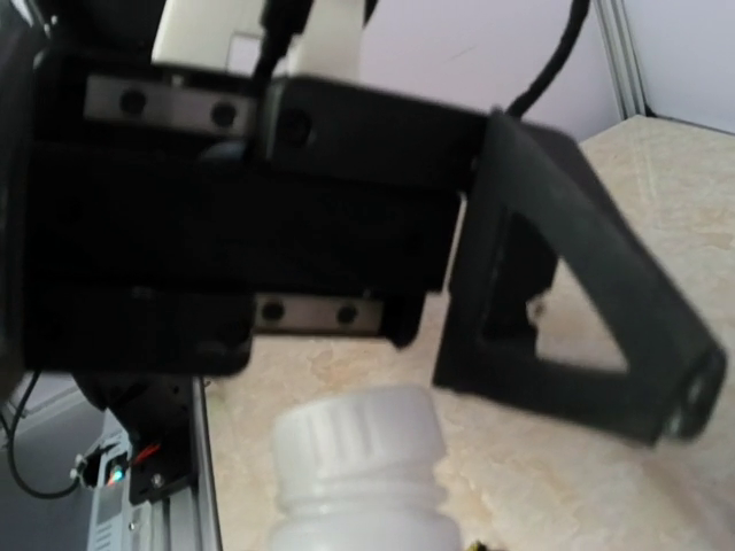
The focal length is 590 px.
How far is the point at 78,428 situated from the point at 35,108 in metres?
0.660

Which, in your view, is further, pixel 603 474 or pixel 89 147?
pixel 603 474

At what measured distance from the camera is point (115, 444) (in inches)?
23.70

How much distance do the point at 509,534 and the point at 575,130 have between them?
2.264 ft

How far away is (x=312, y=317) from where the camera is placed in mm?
142

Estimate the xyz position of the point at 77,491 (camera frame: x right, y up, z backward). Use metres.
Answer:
(-0.294, -0.224, -0.551)

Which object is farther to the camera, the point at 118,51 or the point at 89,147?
the point at 118,51

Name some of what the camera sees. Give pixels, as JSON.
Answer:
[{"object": "smooth white plastic bottle", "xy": [362, 460]}]

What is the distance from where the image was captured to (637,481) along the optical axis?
33.6cm

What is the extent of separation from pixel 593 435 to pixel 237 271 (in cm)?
33.4

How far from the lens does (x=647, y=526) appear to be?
1.009 feet

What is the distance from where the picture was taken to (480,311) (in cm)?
13.0

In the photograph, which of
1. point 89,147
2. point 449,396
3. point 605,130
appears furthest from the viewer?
point 605,130

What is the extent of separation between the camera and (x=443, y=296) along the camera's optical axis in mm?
605

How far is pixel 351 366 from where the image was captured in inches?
22.16

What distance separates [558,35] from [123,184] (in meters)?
0.831

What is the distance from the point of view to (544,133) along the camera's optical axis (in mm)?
125

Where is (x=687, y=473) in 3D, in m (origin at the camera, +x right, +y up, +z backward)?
(0.201, -0.122, -0.324)
